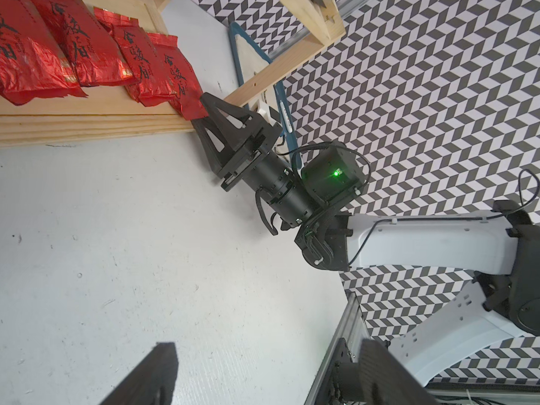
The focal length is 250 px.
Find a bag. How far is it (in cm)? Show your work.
Position in the image: (186, 103)
Edges: (166, 35), (193, 119)
Apparent span = sqrt((193 - 166)**2 + (119 - 35)**2) = 88 px
Actual span ~ 11.2 cm
Distance = focal length * actual span / apparent span = 250 * 11.2 / 88 = 31.8 cm
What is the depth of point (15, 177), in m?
0.194
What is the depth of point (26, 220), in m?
0.193
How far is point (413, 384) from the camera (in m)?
0.069
